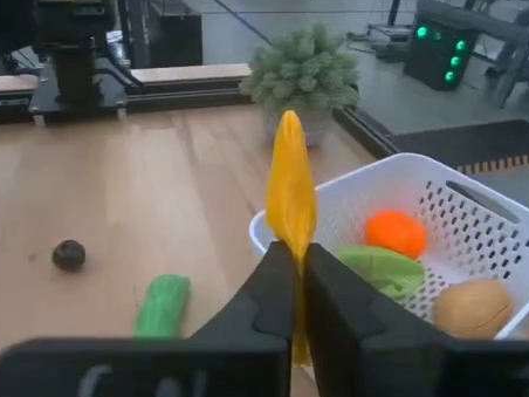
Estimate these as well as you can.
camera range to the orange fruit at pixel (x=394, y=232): 12.6 in
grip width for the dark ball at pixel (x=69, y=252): 0.9 in
